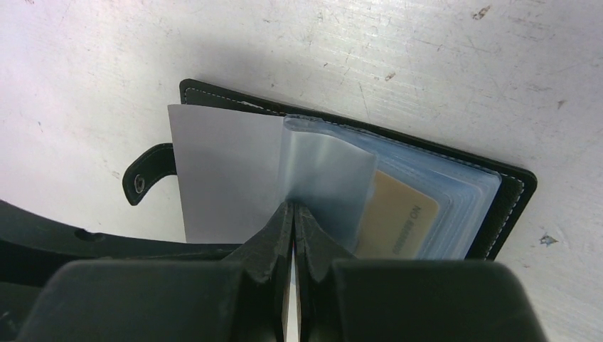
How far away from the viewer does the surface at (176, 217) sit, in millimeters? About 216 millimeters.
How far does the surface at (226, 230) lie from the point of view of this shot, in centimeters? It's roughly 18.7 centimeters from the lens.
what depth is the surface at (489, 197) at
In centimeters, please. 11.3 centimeters.
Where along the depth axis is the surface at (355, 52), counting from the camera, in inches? Roughly 4.7 inches from the viewpoint.
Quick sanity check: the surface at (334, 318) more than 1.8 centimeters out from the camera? yes
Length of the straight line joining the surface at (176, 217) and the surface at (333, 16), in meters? Around 0.168 meters.
